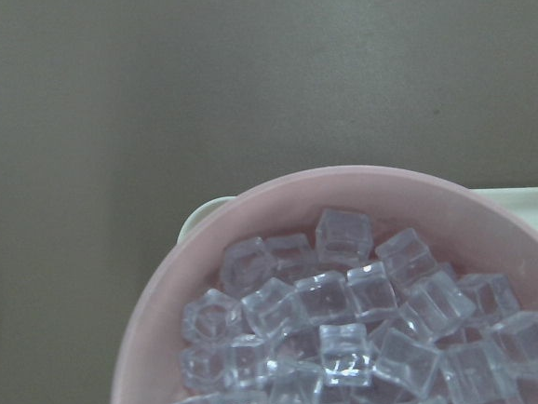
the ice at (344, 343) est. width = 0.02 m
